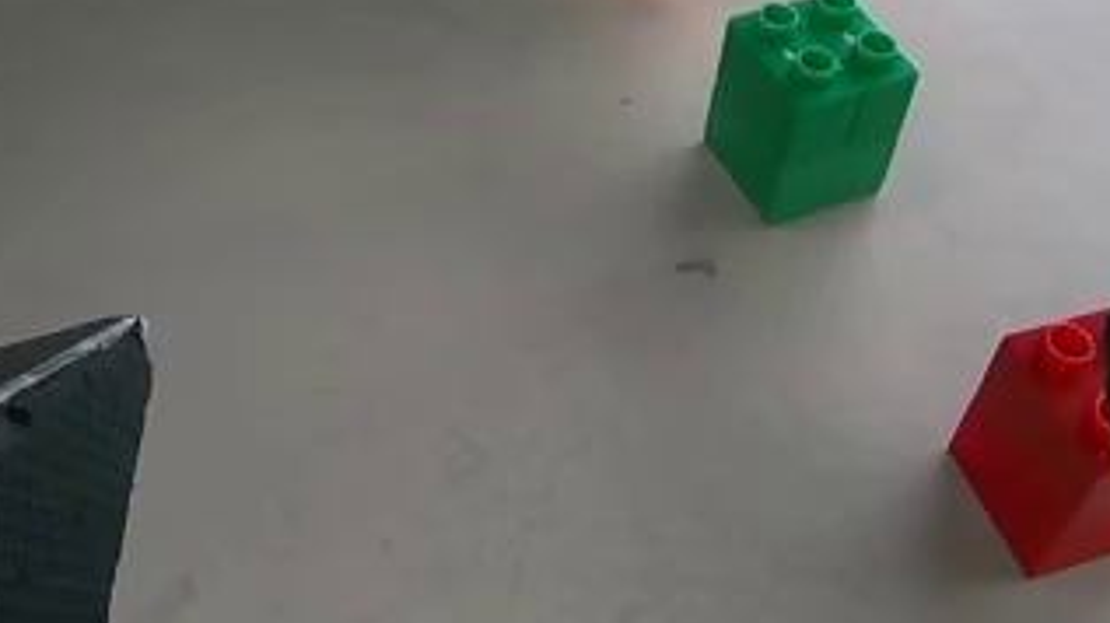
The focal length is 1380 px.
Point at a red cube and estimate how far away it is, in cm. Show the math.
Location: (1038, 439)
Edges: (1023, 330), (1051, 573)
Span in the image = sqrt((1051 - 1023)^2 + (573 - 330)^2) = 245 px
Real span ≈ 4.4 cm
Depth = focal length * real span / span in the image = 1380 * 4.4 / 245 = 24.8 cm
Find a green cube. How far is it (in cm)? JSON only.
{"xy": [810, 82], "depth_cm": 28.1}
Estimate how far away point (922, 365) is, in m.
0.278
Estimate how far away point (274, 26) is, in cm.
34.3
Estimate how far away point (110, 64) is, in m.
0.332
